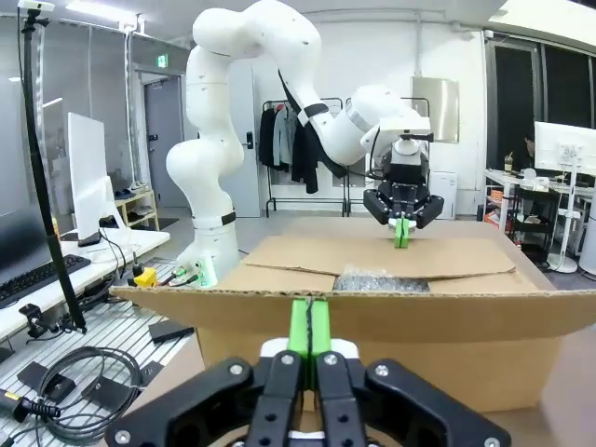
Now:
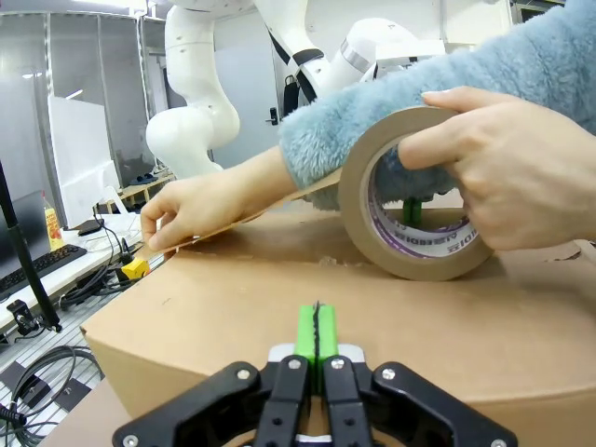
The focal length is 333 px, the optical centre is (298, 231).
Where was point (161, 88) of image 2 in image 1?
[142, 105]
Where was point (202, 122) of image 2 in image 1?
[216, 155]
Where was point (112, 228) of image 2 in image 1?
[114, 241]
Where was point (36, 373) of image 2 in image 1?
[60, 372]
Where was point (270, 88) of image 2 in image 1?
[249, 113]
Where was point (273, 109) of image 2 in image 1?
[249, 133]
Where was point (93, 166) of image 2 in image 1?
[95, 181]
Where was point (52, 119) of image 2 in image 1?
[71, 135]
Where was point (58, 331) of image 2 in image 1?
[83, 332]
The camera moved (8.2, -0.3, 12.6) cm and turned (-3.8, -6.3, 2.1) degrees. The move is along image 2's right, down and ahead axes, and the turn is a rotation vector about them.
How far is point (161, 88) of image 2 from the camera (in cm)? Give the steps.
Match in image 1: (142, 105)
Lens distortion: too large to triangulate
Estimated depth ≈ 371.2 cm
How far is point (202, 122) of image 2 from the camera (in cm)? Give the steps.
Match in image 1: (216, 155)
Lens distortion: too large to triangulate
Estimated depth ≈ 65.8 cm
